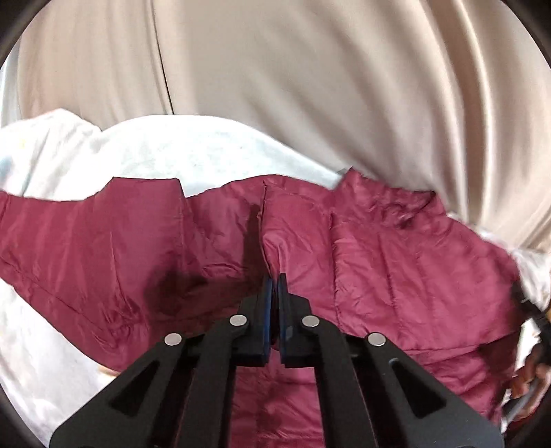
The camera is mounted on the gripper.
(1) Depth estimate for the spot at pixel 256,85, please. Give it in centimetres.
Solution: 21.9 cm
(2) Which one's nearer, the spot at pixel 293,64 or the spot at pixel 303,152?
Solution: the spot at pixel 293,64
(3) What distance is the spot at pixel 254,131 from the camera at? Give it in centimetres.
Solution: 26.9 cm
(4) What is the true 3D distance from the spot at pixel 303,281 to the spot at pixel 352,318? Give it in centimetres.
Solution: 5.7 cm
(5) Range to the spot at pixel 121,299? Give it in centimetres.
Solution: 13.5 cm
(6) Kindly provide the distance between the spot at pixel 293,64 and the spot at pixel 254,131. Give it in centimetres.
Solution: 10.8 cm
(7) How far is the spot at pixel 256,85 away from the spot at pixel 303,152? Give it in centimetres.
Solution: 11.6 cm
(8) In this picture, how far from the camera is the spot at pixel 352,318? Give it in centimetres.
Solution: 15.6 cm
